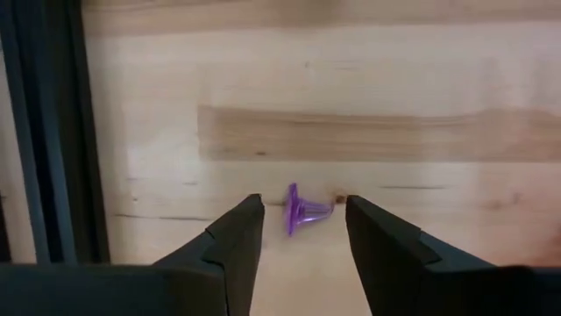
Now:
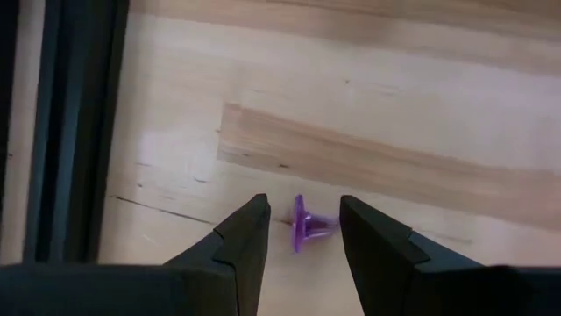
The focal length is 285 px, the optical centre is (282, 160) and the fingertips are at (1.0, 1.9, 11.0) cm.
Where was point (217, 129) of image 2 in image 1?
[195, 132]
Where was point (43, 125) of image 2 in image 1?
[30, 163]
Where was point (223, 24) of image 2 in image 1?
[181, 32]
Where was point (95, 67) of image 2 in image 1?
[67, 99]
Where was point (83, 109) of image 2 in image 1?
[65, 140]
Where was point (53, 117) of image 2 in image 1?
[38, 153]
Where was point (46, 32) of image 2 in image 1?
[10, 73]
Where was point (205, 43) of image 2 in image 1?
[167, 54]
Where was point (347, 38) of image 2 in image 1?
[300, 22]
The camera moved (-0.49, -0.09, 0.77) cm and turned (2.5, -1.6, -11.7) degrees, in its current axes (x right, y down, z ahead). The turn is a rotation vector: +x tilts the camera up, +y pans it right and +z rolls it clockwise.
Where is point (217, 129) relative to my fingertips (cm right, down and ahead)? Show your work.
Same point in image 1: (195, 132)
Lens distortion: small
Corrected for the turn = (195, 132) rotated by (-2.5, 1.6, 11.7) degrees = (210, 129)
Parallax in x = 210 − 217 = -7 px, too small to triangulate
Estimated depth ≈ 12.0 cm
Right of the camera = (x − centre x) × depth / focal length = (217 − 282) × 12.0 / 285 = -2.7 cm
Down from the camera = (y − centre y) × depth / focal length = (129 − 160) × 12.0 / 285 = -1.3 cm
Offset = (right, down, depth) − fingertips = (-2.7, -1.3, 12.0) − (1.0, 1.9, 11.0) = (-3.7, -3.2, 1.0) cm
Between the fingers? no
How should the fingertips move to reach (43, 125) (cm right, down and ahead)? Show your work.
Same point in image 1: (30, 163)
Lens distortion: small
Corrected for the turn = (30, 163) rotated by (-2.5, 1.6, 11.7) degrees = (48, 126)
Parallax in x = 48 − 43 = 5 px, too small to triangulate
Estimated depth ≈ 11.2 cm
Right of the camera = (x − centre x) × depth / focal length = (43 − 282) × 11.2 / 285 = -9.4 cm
Down from the camera = (y − centre y) × depth / focal length = (125 − 160) × 11.2 / 285 = -1.4 cm
Offset = (right, down, depth) − fingertips = (-9.4, -1.4, 11.2) − (1.0, 1.9, 11.0) = (-10.4, -3.3, 0.2) cm
Between the fingers? no
